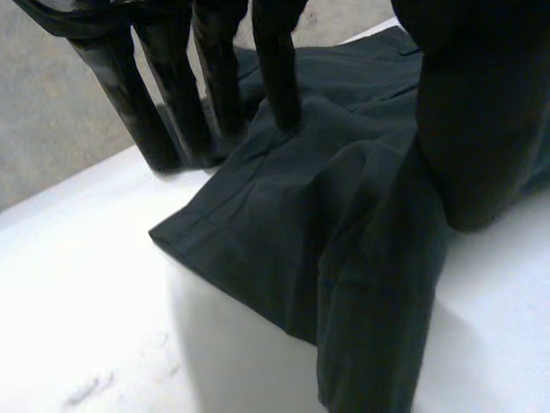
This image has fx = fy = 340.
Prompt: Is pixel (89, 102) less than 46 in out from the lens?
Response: Yes.

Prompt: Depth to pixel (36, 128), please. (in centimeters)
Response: It's about 60 cm away.

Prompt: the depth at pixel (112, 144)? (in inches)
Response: 26 in, roughly.

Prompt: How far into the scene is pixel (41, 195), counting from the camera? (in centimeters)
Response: Close to 60 cm.

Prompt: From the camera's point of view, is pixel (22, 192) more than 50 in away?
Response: No.

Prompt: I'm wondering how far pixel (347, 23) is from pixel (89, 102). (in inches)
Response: 23 in

